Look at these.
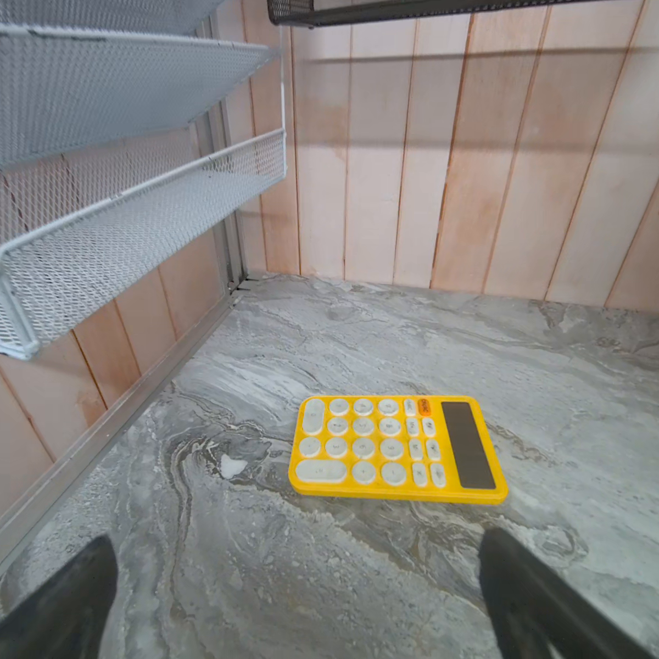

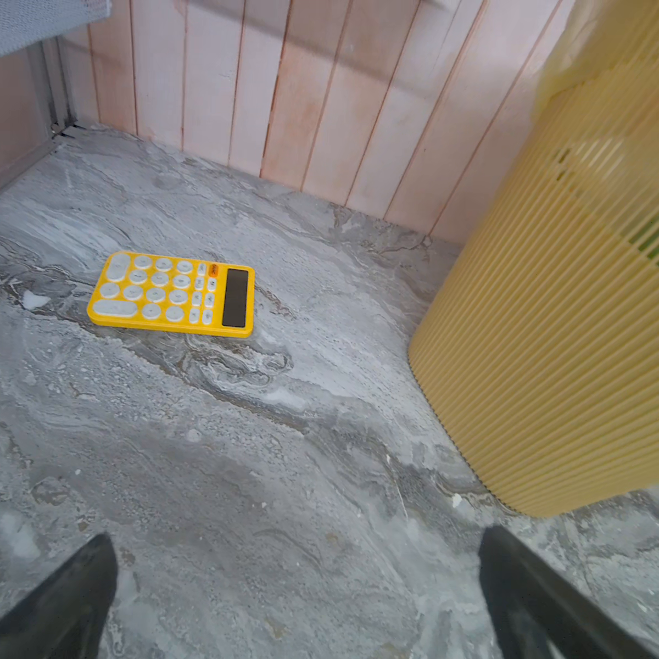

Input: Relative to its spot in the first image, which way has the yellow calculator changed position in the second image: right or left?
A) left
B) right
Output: A
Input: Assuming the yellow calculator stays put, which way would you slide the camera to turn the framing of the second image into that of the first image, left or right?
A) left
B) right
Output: A
